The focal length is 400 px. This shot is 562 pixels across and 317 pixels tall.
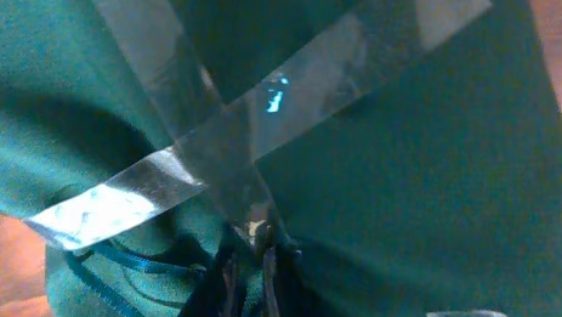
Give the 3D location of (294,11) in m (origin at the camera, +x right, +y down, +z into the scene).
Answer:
(0.003, -0.035, 0.092)

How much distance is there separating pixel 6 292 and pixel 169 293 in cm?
10.7

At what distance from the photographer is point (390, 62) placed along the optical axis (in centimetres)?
9.1

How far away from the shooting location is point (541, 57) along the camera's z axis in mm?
83

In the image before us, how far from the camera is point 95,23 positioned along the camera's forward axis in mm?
110

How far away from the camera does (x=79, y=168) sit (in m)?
0.128

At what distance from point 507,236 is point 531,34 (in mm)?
45

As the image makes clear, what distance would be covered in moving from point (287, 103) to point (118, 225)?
0.243 ft

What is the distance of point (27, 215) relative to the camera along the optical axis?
144 millimetres

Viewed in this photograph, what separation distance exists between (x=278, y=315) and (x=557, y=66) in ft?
0.241

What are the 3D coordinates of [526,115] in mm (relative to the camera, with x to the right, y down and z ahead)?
(52, -9, 87)

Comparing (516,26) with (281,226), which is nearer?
(516,26)

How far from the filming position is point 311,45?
9.4 cm

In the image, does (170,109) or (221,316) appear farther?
(170,109)

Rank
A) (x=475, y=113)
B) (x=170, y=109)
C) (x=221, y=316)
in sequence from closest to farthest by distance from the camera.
1. (x=221, y=316)
2. (x=475, y=113)
3. (x=170, y=109)

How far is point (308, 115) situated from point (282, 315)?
0.052 metres

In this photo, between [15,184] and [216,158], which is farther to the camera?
[15,184]

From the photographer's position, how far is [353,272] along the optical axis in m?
0.110

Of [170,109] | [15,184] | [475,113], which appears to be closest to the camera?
[475,113]

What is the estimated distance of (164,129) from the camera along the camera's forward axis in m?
0.117

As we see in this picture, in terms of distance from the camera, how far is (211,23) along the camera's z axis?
0.099 meters

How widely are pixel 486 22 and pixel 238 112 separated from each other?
6.1cm

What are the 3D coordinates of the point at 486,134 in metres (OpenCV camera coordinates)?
(0.045, -0.006, 0.090)
